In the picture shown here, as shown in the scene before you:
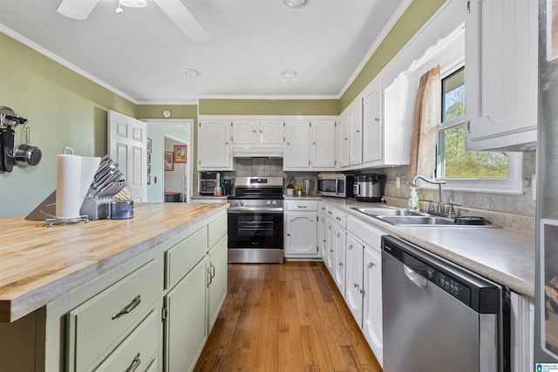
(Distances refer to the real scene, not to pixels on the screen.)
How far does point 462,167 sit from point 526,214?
2.26 ft

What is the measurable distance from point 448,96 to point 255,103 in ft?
8.60

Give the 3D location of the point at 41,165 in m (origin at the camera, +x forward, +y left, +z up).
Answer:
(2.59, 2.46, 0.21)

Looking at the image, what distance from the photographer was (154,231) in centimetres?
98

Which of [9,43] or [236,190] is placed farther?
[236,190]

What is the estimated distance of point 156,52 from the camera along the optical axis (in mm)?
2631

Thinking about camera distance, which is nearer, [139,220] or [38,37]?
[139,220]

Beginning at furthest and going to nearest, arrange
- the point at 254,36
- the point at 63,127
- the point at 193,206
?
the point at 63,127 → the point at 254,36 → the point at 193,206

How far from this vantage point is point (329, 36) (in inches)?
89.4

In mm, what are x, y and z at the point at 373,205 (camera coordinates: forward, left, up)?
(2502, -945, -192)

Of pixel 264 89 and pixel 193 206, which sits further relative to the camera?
pixel 264 89

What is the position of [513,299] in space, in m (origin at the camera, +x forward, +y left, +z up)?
(0.64, -0.60, -0.29)

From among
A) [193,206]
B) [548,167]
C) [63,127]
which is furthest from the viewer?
[63,127]

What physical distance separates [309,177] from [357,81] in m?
1.62

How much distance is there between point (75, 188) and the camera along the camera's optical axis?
43.0 inches

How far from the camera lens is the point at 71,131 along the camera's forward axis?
2.97 metres

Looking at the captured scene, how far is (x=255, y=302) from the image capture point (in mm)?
2320

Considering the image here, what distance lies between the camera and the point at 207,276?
160 cm

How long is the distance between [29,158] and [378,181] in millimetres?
3473

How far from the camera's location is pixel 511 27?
0.88m

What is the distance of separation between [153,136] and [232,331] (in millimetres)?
4994

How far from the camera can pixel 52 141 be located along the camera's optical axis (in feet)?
8.88

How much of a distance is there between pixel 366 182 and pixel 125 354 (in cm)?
251
